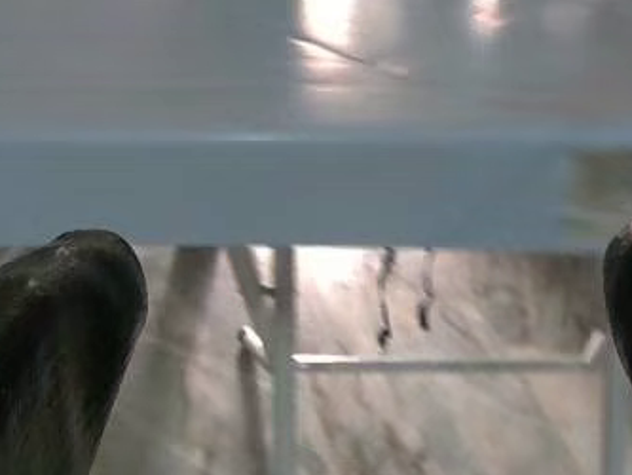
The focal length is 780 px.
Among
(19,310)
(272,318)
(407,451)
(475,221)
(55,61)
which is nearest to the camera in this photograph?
(19,310)

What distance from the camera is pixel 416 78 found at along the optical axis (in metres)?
0.264

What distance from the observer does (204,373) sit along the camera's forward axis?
119.9cm

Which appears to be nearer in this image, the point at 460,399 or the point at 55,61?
the point at 55,61

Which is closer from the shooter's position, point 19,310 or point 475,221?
point 19,310

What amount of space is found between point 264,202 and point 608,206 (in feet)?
0.340

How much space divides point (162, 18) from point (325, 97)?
11.5 cm

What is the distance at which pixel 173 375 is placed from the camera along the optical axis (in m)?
1.197

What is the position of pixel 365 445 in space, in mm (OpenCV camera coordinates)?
(67, 284, 1068)

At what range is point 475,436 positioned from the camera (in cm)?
107.5

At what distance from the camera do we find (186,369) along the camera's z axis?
1.208 metres

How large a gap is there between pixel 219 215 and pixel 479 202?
8.0 centimetres

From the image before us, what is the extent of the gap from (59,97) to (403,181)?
0.120m

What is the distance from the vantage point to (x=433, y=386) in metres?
1.153

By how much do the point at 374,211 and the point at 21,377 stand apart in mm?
179

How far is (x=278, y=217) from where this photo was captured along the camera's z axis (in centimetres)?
24.4

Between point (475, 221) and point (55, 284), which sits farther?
point (475, 221)

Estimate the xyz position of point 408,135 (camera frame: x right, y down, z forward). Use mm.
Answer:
(28, -30, 232)

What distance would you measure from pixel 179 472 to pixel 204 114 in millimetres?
888

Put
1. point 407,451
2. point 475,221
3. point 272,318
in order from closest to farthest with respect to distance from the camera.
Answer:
point 475,221
point 272,318
point 407,451

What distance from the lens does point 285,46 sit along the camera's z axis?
0.295m

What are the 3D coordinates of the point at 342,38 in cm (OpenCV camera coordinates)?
(1.0, -7.7, 29.9)

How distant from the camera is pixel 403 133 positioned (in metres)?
0.232
